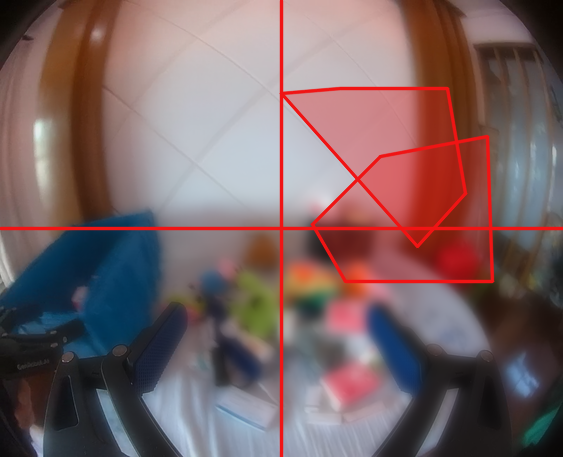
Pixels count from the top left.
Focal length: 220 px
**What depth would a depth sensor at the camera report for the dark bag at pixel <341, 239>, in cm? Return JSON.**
{"answer_cm": 86.4}

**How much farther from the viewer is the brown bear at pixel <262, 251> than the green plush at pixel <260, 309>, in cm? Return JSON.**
{"answer_cm": 33.2}

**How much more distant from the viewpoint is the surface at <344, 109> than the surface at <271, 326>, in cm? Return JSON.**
{"answer_cm": 25.2}

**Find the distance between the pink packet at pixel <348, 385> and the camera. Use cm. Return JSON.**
{"answer_cm": 37.5}

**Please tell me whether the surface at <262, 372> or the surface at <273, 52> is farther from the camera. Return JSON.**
{"answer": "surface at <273, 52>"}

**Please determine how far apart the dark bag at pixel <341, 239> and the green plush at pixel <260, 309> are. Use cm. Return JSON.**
{"answer_cm": 49.2}

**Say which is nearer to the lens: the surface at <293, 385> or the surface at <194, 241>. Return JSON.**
{"answer": "surface at <293, 385>"}

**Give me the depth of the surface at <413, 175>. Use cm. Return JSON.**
{"answer_cm": 96.7}

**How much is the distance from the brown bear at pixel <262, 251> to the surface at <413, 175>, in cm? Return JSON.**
{"answer_cm": 89.2}

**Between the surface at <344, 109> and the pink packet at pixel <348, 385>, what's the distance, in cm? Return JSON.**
{"answer_cm": 98.2}

